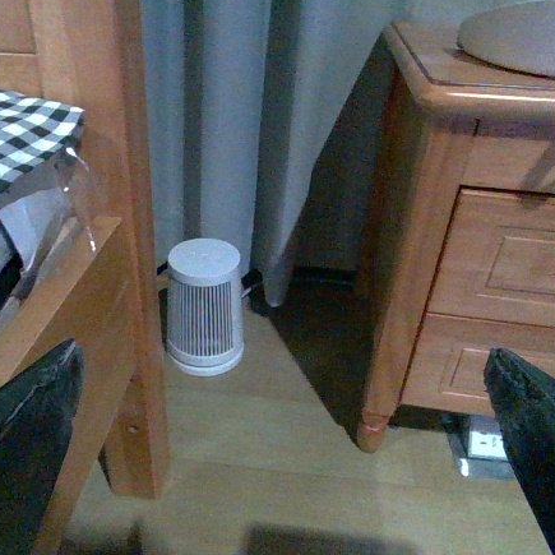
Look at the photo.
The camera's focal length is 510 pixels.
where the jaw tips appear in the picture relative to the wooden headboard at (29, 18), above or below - Below.
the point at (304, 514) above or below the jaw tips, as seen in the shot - Below.
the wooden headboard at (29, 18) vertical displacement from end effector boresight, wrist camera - 0.038 meters up.
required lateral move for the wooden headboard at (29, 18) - Left.
